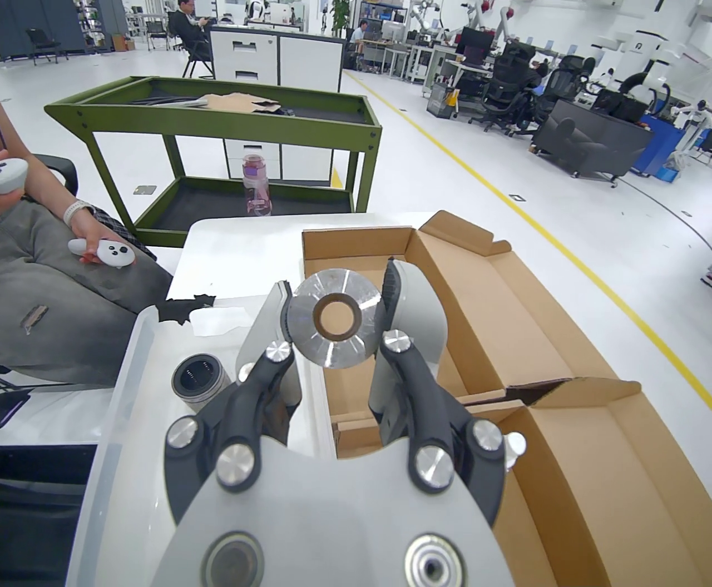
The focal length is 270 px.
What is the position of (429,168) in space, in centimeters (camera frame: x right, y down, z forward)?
(76.1, -108.2, 248.3)

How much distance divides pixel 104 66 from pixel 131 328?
577.4 centimetres

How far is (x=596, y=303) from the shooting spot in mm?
1423

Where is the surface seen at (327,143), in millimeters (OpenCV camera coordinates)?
(-45, -304, 574)

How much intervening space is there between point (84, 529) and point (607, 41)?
4926 mm

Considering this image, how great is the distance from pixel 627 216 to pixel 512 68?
97.70 inches

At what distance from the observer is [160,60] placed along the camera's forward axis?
4314mm

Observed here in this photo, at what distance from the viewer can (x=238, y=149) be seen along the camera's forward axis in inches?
72.04

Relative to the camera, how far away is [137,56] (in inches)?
175.33

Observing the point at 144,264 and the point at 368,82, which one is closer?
the point at 144,264

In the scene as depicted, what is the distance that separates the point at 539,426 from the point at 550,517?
0.09m

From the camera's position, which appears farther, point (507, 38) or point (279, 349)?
point (507, 38)

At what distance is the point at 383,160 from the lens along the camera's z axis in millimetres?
2487

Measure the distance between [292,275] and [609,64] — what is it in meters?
4.48

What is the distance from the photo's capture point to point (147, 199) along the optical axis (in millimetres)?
1692

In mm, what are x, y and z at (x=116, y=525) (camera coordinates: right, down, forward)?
(-230, 242, 236)

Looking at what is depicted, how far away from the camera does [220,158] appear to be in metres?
2.21

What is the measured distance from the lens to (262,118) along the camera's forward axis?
533 mm

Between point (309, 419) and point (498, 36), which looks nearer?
point (309, 419)

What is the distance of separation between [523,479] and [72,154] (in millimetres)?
3235

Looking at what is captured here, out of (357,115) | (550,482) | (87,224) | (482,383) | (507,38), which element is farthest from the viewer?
(507,38)

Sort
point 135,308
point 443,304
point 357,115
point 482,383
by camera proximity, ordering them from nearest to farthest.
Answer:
point 482,383 → point 443,304 → point 135,308 → point 357,115

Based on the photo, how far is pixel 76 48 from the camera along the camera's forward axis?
13.842 ft
